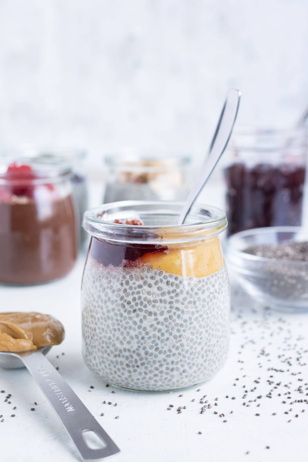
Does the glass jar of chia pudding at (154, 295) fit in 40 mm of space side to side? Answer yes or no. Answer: No
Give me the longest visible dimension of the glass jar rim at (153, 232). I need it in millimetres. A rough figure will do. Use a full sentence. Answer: The estimate for the length of the glass jar rim at (153, 232) is 71 mm.
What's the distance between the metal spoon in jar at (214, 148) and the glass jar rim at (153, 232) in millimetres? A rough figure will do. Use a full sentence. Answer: The 3D distance between the metal spoon in jar at (214, 148) and the glass jar rim at (153, 232) comes to 55 mm.
